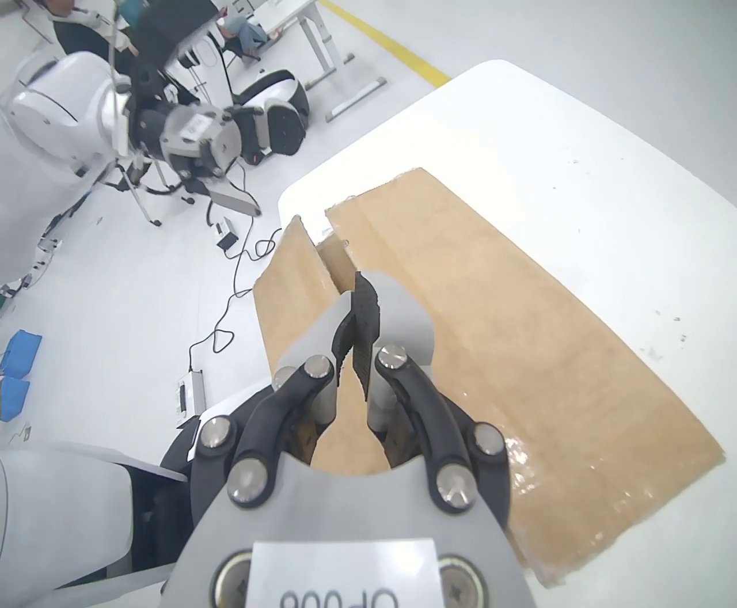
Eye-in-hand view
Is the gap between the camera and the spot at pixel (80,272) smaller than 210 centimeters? nope
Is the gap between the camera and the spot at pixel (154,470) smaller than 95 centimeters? yep
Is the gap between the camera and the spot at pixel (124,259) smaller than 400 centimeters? yep
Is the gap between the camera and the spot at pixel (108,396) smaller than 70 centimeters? nope
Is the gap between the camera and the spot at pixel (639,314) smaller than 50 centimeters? yep
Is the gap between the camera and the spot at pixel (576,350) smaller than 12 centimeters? nope
